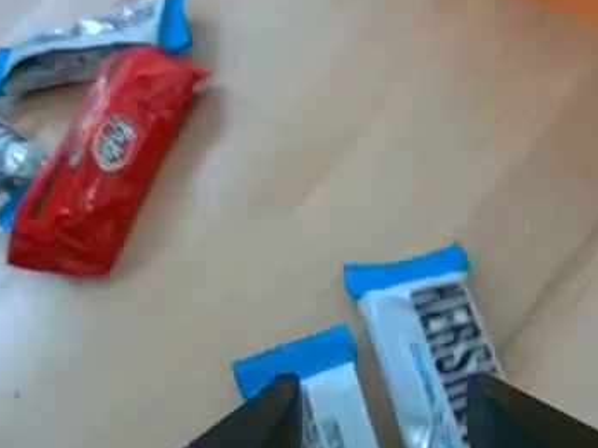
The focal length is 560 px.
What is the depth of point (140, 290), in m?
0.181
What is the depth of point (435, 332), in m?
0.149
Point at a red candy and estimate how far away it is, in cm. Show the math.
Position in the image: (86, 193)
Opposite edges: (49, 270), (157, 50)
Size in pixels = sqrt((157 - 49)^2 + (270 - 50)^2) = 245 px
Real size: about 8.7 cm
Depth = focal length * real size / size in pixels = 560 * 8.7 / 245 = 19.9 cm
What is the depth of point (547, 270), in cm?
15.5
